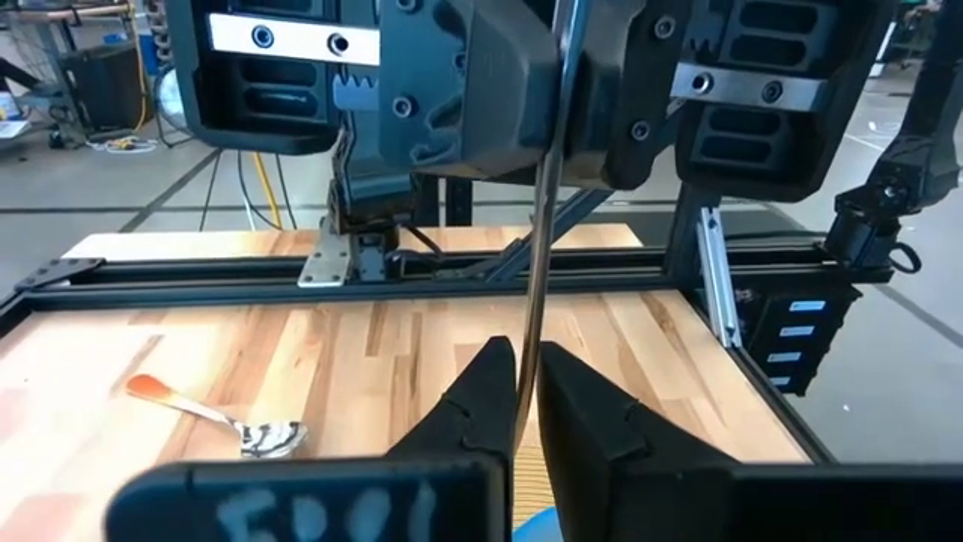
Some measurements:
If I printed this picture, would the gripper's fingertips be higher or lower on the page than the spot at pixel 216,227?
lower
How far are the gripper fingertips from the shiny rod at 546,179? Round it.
4 cm
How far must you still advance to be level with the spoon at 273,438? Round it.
20 cm
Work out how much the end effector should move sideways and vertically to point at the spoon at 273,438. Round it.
left 17 cm, then down 18 cm
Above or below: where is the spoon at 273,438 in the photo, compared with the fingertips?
below
